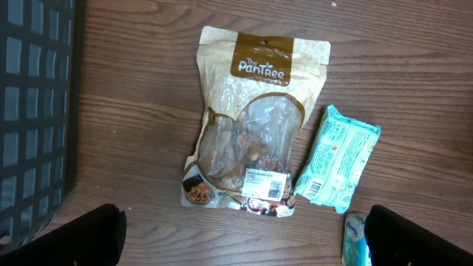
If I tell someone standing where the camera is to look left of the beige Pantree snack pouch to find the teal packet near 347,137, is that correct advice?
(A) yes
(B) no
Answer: B
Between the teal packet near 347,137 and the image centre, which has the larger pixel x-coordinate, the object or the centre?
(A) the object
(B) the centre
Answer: A
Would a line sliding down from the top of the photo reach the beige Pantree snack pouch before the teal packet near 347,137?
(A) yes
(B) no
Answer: A
